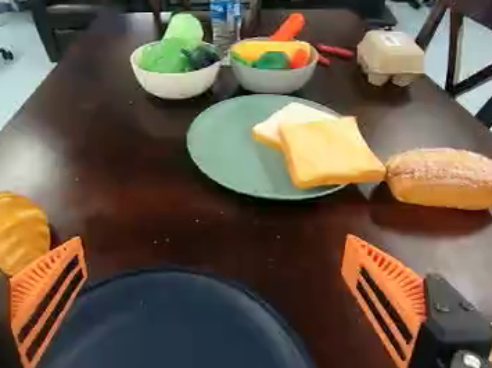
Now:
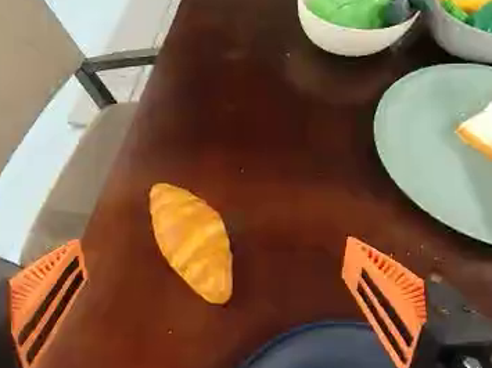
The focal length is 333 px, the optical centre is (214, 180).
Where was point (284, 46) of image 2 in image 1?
[130, 98]
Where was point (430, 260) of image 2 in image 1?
[227, 219]
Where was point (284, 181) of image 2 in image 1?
[113, 183]
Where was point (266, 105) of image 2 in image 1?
[107, 135]
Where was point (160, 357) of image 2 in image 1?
out of view
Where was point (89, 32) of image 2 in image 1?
out of view
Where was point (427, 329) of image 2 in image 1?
on the gripper
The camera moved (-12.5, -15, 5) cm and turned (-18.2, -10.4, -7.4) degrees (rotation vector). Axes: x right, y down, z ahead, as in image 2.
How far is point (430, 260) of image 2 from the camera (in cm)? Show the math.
Match in image 1: (227, 219)
Lens distortion: small
Corrected for the turn = (227, 219) rotated by (18.2, 10.4, 7.4) degrees = (291, 117)
Shift in y = 117 - 260 = -143 px
Pixels from centre = 117 - 180 = -63 px
Depth = (focal length · move down - pixels from centre · move ahead) / shift = (333 · (-15) - (-63) · 5) / (-143) = (-4995 - (-315)) / (-143) = -4680 / (-143) = 32.7 cm
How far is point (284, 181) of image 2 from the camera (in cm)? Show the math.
Match in image 1: (113, 183)
Lens distortion: small
Corrected for the turn = (113, 183) rotated by (18.2, 10.4, 7.4) degrees = (180, 66)
Shift in y = 66 - 181 = -115 px
Pixels from centre = 66 - 180 = -114 px
Depth = (focal length · move down - pixels from centre · move ahead) / shift = (333 · (-15) - (-114) · 5) / (-115) = (-4995 - (-570)) / (-115) = -4425 / (-115) = 38.5 cm
